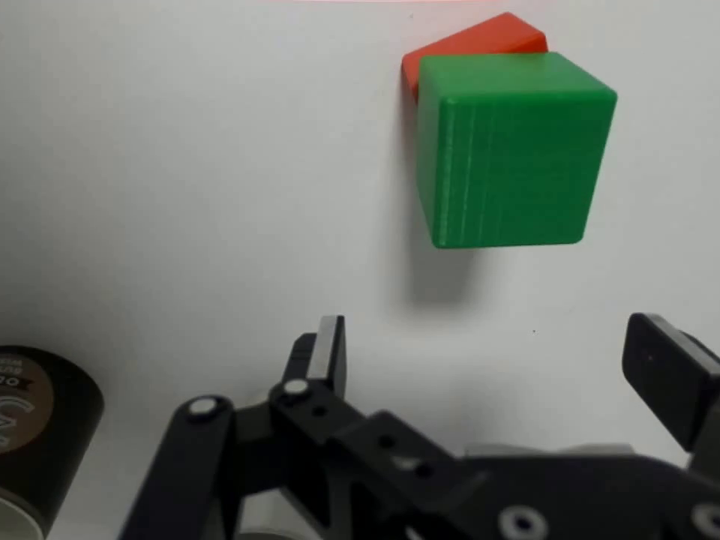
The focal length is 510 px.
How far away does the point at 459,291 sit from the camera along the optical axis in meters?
0.30

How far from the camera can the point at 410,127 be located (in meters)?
0.24

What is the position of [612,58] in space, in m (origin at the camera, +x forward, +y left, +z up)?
(0.226, -0.113, 0.095)

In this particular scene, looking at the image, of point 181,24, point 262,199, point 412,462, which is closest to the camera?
point 412,462

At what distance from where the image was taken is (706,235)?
28.0 cm

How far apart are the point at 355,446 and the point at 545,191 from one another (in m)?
0.10

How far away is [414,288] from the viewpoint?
296 millimetres

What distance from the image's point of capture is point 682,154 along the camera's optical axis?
0.829 feet

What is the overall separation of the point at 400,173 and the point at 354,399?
0.17 m

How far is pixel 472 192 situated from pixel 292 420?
0.284ft

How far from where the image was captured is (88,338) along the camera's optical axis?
0.31 metres

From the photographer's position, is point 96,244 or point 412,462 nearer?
point 412,462

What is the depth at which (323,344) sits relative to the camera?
0.14 metres

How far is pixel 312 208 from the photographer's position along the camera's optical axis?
267mm

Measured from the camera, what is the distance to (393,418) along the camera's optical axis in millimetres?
96

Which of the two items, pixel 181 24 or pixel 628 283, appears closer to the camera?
pixel 181 24

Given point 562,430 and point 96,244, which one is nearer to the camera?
point 96,244

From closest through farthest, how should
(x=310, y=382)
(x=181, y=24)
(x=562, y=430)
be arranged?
(x=310, y=382)
(x=181, y=24)
(x=562, y=430)

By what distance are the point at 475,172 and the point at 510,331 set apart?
191mm

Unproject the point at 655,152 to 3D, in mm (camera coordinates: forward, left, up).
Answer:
(251, -148, 59)

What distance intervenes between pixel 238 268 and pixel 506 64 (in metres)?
0.18

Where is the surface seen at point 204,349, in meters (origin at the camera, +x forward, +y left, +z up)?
(0.319, 0.095, -0.049)

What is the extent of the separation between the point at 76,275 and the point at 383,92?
0.19 meters
